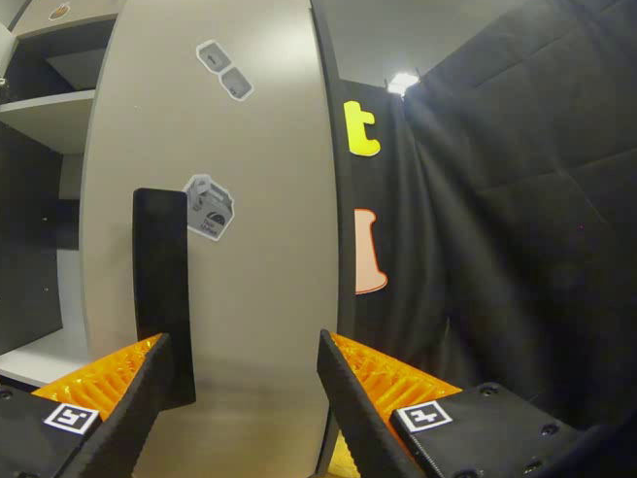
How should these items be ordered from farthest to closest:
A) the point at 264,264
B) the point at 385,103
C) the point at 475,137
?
the point at 385,103, the point at 475,137, the point at 264,264

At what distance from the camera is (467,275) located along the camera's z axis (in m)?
1.005

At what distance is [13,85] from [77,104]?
0.163 meters

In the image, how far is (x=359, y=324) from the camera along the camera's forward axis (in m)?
1.026

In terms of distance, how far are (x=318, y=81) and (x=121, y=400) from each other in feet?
1.248

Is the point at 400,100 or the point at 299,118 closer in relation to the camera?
the point at 299,118

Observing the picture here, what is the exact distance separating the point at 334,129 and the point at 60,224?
1.889ft

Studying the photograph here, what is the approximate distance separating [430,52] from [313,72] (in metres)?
1.538

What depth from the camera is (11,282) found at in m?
0.331

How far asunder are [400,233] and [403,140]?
1.488 feet

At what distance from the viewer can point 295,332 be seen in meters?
0.304

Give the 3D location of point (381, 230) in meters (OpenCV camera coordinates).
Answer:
(0.222, -0.029, 1.084)

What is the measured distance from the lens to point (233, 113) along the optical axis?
0.261 m

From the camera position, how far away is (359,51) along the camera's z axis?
1.276m

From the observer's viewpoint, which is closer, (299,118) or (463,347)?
(299,118)

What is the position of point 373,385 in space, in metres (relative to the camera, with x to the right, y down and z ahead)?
(0.025, 0.065, 0.110)

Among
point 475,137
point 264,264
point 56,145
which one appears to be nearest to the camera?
point 264,264

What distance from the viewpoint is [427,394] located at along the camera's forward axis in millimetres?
99

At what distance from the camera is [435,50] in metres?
1.371

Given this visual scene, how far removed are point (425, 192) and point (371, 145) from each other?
297 mm

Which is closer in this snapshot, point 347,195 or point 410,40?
point 347,195

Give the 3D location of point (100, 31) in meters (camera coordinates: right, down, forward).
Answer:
(-0.330, -0.381, 0.302)

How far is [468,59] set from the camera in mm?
872
